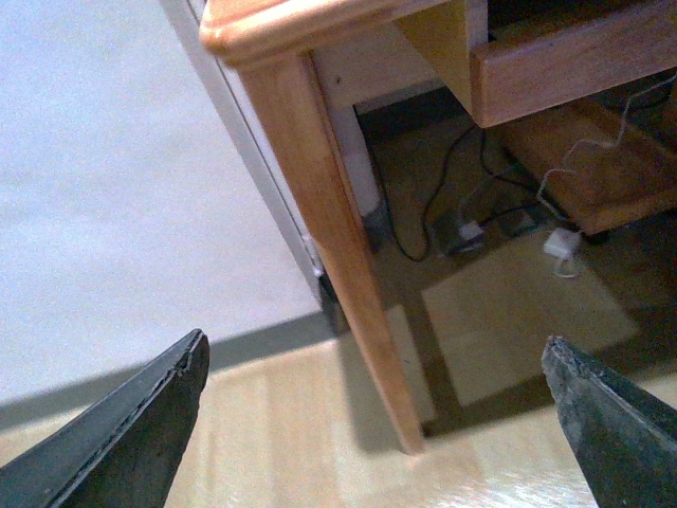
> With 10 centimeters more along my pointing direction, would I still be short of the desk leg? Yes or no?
yes
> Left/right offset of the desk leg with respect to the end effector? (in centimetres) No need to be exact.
left 4 centimeters
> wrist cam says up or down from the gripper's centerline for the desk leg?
up
